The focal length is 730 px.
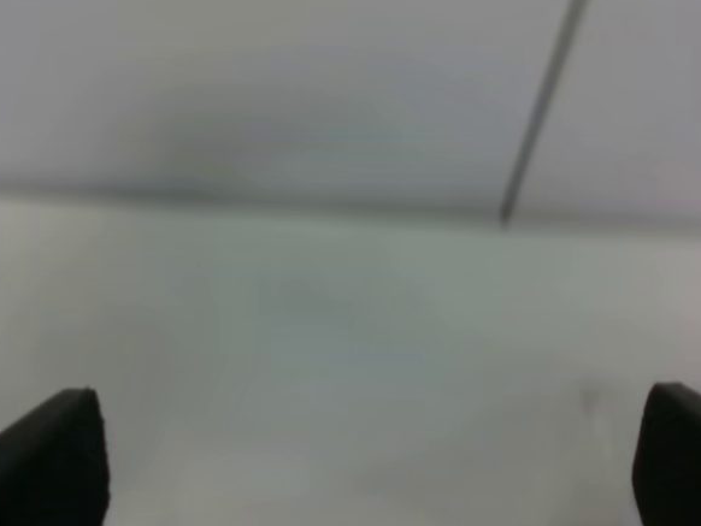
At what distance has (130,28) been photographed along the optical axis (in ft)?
1.299

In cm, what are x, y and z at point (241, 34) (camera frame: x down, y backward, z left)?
(-12.4, -39.7, 5.9)

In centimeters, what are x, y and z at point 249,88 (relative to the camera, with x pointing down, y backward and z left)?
(-10.1, -42.6, 5.8)

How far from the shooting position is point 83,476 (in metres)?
0.113

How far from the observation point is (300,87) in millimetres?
425

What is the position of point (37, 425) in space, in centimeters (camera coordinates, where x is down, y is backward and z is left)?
(2.3, -10.4, 4.4)

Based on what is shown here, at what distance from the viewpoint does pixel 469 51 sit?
0.404 meters

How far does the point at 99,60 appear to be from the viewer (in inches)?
16.23

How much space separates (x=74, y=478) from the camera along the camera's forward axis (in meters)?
0.109

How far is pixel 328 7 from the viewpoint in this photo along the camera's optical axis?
0.385 m

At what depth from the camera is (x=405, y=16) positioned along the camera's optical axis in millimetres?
388

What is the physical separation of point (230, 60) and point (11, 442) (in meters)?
0.341

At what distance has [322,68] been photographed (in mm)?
414

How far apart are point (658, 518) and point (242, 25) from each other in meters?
0.340
